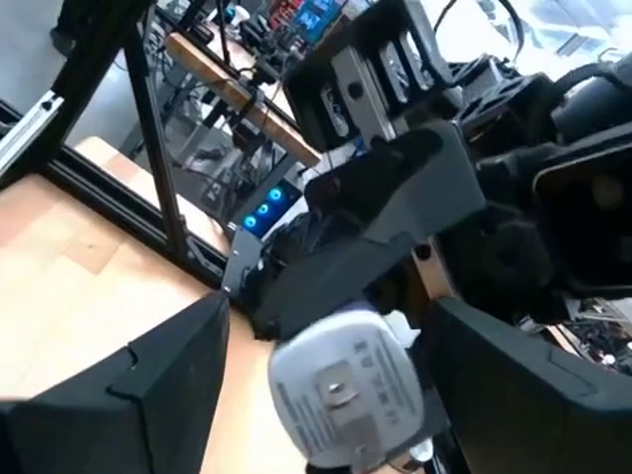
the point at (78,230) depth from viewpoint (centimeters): 52.7
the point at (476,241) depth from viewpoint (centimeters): 15.1
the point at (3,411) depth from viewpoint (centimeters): 3.3
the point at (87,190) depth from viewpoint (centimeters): 56.7
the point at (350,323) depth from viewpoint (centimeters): 9.0
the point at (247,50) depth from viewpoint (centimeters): 217.0
